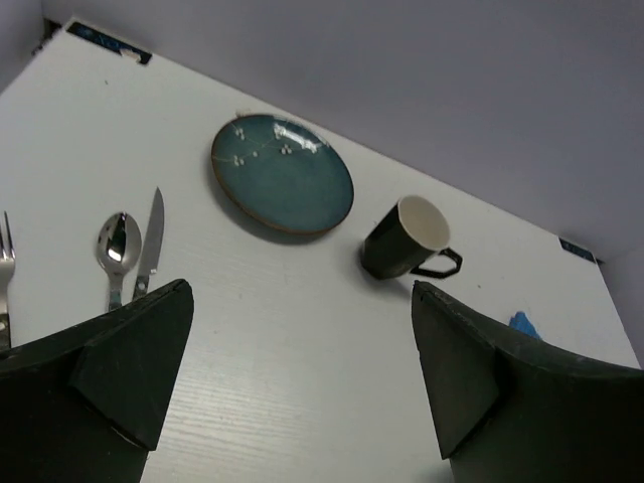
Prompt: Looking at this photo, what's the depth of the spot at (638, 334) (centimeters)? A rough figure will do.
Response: About 81cm.

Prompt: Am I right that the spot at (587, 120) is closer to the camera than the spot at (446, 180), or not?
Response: Yes

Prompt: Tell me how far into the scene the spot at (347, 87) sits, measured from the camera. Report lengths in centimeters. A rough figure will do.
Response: Around 62cm.

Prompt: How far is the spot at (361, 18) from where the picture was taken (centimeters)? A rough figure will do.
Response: Roughly 54cm.

